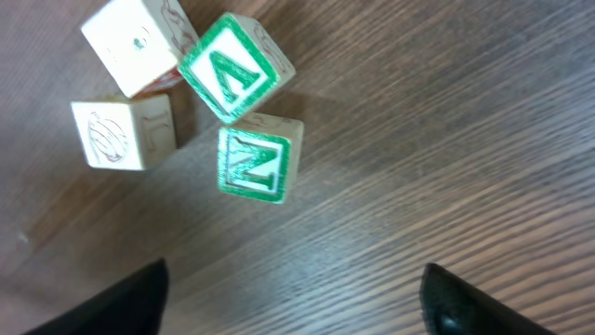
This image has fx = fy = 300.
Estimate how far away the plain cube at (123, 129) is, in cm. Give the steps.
Physical span: about 3.1 cm
Edges: (121, 101), (127, 169)
Span in pixels = sqrt((127 - 121)^2 + (169 - 101)^2) = 68 px
Depth = focal length * physical span / span in pixels = 300 * 3.1 / 68 = 13.7 cm
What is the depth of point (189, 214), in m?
0.175
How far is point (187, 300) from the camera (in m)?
0.203
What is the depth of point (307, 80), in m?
0.134
